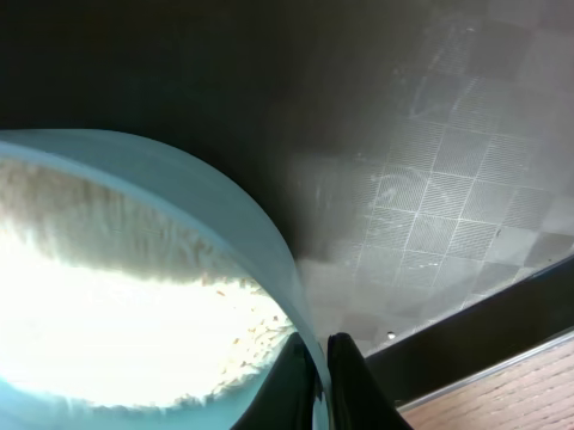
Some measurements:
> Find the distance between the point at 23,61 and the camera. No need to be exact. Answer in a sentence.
Its depth is about 89 mm.
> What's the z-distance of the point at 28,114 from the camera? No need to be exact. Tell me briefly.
About 95 mm from the camera.
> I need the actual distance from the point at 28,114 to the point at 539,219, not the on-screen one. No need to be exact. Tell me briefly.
Straight line: 131 mm.
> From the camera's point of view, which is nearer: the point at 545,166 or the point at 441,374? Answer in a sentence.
The point at 545,166 is nearer the lens.
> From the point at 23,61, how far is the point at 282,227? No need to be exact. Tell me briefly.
Just about 70 mm.
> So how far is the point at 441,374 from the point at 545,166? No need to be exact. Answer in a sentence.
That's roughly 71 mm.
